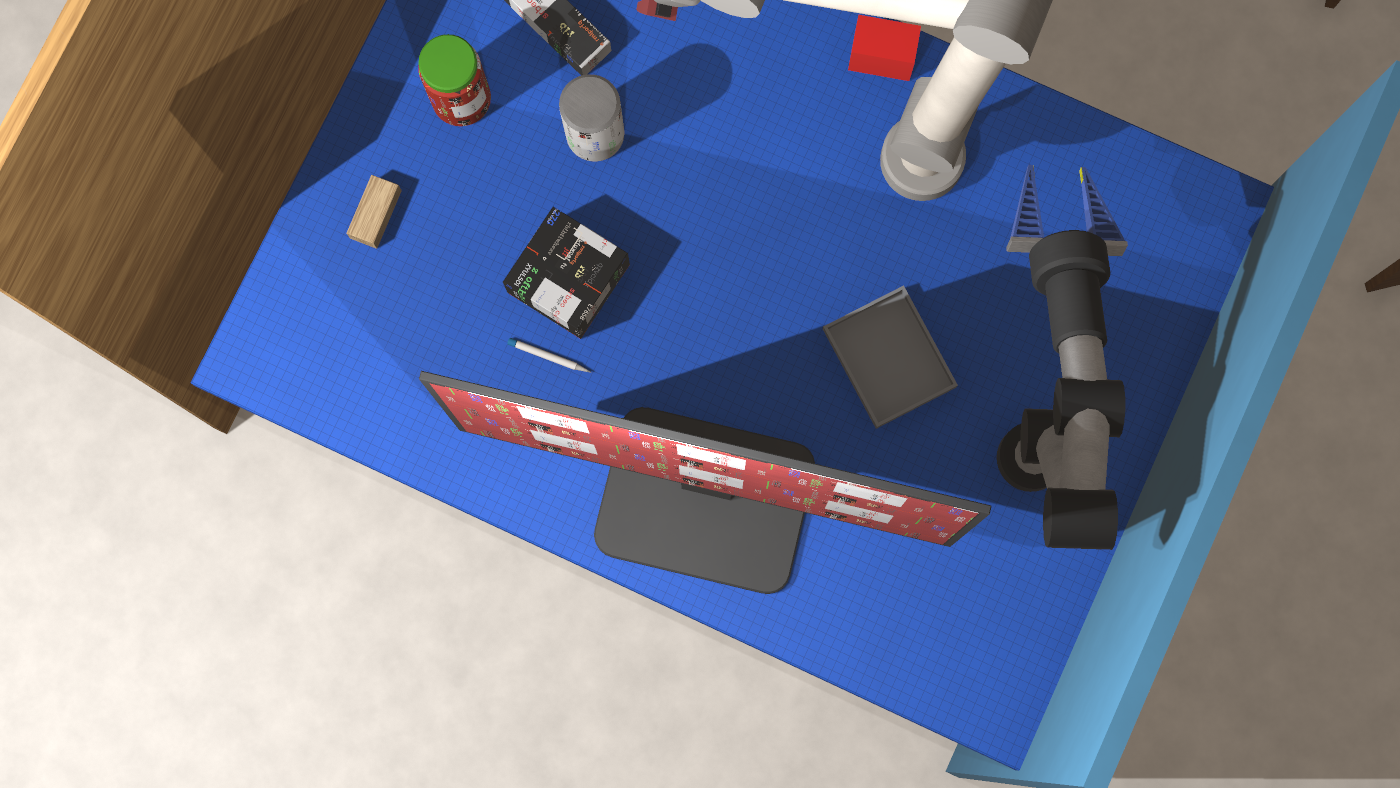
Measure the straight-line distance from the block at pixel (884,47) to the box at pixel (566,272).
0.43m
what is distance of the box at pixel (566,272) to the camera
2.37m
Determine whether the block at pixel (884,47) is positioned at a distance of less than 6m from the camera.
Yes
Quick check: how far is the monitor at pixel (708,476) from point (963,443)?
0.39m
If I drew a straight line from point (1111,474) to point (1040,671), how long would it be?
0.23m
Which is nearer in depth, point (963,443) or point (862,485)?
Point (862,485)
